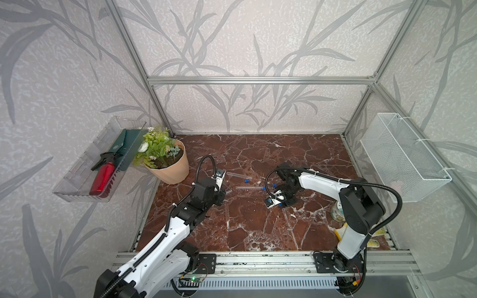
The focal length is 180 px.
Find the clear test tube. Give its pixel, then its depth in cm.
(242, 187), 97.2 cm
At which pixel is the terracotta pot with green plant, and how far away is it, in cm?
(166, 158), 95.3 cm
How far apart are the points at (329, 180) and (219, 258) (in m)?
0.565
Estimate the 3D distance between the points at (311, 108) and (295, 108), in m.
0.097
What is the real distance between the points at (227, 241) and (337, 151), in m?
0.821
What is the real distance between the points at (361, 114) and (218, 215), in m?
1.007
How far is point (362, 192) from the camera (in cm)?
52.6
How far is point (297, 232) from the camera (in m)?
0.831
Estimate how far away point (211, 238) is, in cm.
81.9
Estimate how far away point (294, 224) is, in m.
0.856
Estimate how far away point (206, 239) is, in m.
0.816
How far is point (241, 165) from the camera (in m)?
1.068
